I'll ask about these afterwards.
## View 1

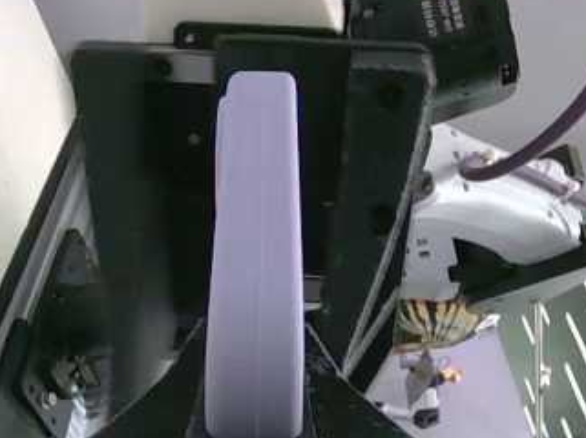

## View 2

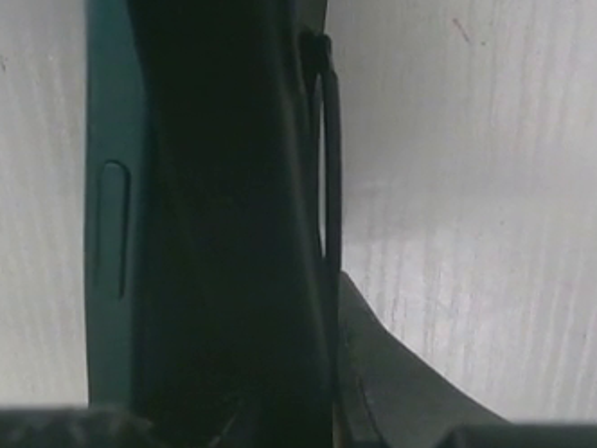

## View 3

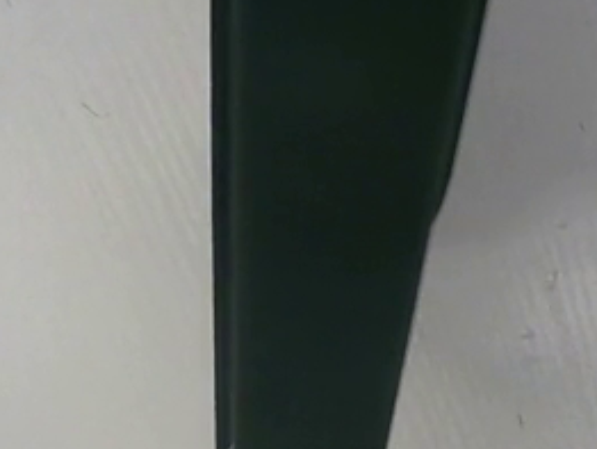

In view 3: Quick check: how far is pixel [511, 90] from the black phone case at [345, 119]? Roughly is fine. 6 in
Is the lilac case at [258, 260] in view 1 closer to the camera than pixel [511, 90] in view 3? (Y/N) Y
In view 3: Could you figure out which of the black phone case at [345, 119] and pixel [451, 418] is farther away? pixel [451, 418]
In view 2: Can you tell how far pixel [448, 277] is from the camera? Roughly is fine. 6 in
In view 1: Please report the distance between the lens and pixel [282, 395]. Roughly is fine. 4 in
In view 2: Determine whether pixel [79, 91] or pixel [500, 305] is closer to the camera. pixel [79, 91]
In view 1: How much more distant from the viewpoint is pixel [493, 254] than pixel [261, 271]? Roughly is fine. 17 in
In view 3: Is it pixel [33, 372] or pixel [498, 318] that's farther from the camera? pixel [33, 372]
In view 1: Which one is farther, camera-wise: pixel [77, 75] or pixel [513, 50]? pixel [513, 50]
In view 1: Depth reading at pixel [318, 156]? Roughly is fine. 8 in
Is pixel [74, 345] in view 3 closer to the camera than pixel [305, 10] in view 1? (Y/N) N
